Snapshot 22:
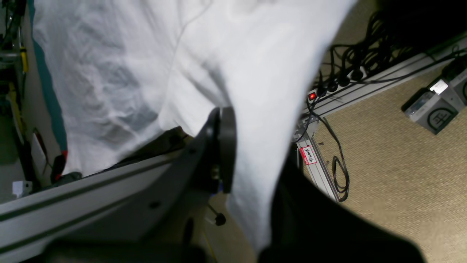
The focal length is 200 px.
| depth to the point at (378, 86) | 0.653 metres |
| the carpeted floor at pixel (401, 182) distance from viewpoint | 0.694 metres |
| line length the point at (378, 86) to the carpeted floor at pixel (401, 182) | 0.349 metres |
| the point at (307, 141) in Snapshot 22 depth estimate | 0.829 metres |
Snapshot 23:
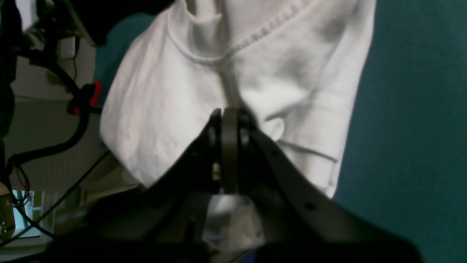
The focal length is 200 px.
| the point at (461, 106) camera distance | 0.096 metres |
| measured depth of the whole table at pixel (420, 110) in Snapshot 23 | 0.106 metres |
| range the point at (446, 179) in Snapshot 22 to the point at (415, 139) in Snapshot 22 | 0.147 metres |
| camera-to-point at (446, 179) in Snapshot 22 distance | 0.623 metres |
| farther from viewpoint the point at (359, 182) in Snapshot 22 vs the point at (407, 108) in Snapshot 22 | the point at (359, 182) in Snapshot 22 |
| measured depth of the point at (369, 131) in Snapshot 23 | 0.120 metres |
